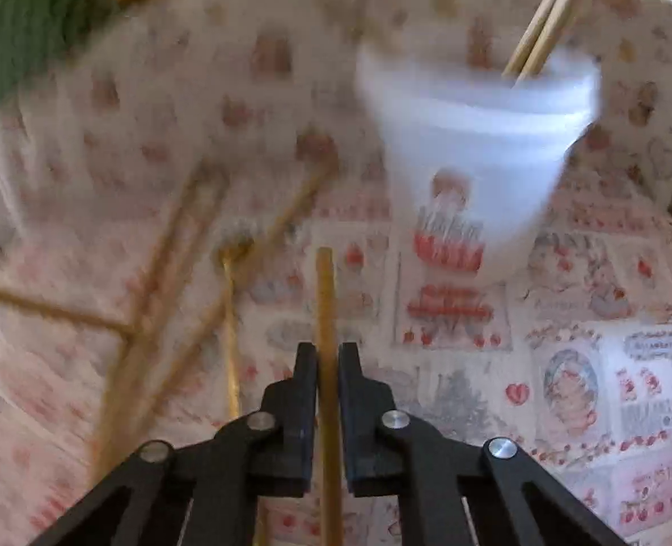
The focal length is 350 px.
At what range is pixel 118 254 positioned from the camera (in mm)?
218

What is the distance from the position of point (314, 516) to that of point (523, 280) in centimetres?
14.1

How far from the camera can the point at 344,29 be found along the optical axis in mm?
161

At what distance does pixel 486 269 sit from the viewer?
14.6 cm

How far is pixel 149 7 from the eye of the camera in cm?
14.9

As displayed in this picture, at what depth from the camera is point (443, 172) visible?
111mm

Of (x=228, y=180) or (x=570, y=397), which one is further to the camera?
(x=228, y=180)

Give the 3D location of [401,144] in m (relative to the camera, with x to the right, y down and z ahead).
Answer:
(0.023, -0.044, 0.113)

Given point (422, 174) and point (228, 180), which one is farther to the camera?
point (228, 180)

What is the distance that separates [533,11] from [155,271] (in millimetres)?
279

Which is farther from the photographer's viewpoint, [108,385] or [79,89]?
[79,89]

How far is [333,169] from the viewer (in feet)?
0.765

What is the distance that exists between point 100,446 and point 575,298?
248 mm

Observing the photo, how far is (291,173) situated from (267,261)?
8.1cm

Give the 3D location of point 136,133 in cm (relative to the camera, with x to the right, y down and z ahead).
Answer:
(-15.3, -10.7, 22.1)

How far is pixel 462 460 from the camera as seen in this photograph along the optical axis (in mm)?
69

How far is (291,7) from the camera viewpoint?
151mm
